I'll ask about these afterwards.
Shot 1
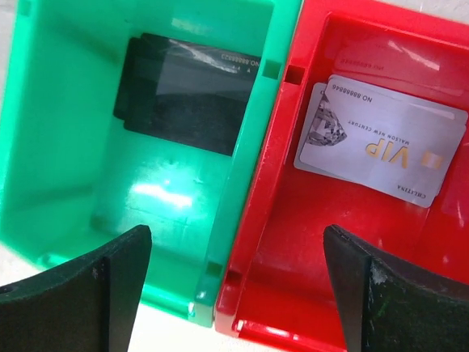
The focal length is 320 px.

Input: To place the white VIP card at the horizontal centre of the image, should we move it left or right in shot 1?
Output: left
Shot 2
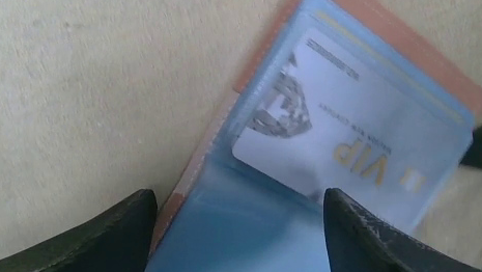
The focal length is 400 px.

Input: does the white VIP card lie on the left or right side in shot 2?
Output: right
